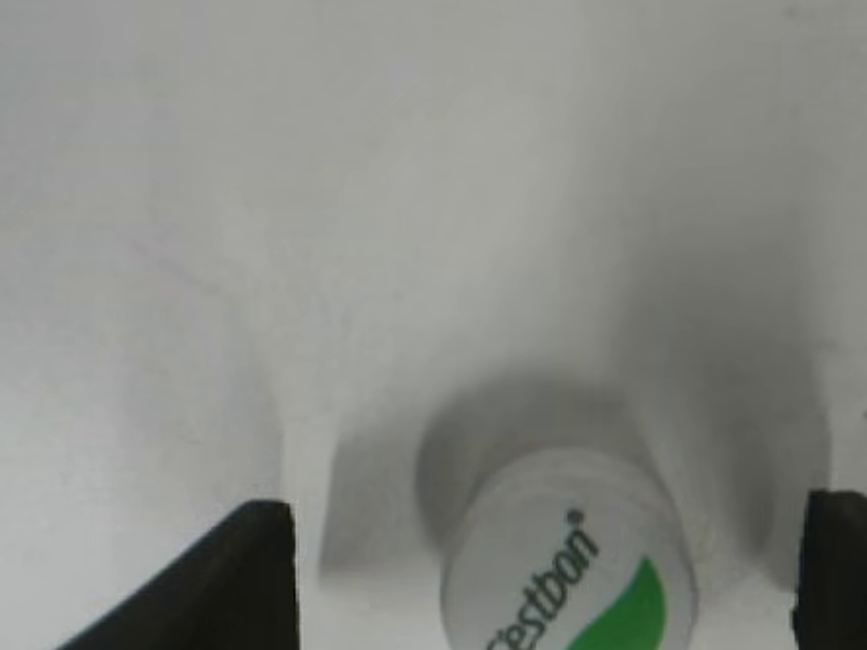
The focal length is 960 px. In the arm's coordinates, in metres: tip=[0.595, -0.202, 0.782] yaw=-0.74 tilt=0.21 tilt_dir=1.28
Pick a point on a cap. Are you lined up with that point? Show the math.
Cap: pixel (568, 600)
Spot straight below the gripper: (551, 571)
Offset right in the picture ≈ 0.002 m
Offset up in the picture ≈ 0.003 m
Picture right, in the arm's axes = (cos(yaw), sin(yaw)) = (cos(-0.74), sin(-0.74)) = (0.738, -0.674)
Picture up, in the arm's axes = (-sin(yaw), cos(yaw)) = (0.674, 0.738)
Move = offset right × picture right + offset up × picture up = 0.002 × (0.738, -0.674) + 0.003 × (0.674, 0.738) = (0.003, 0.001) m
New position = tip + move = (0.595, -0.202) + (0.003, 0.001) = (0.598, -0.201) m
Distance to move = √(0.003² + 0.001²) = 0.003 m
Lined up (within 0.02 m)? 0.003 < 0.02, so yes
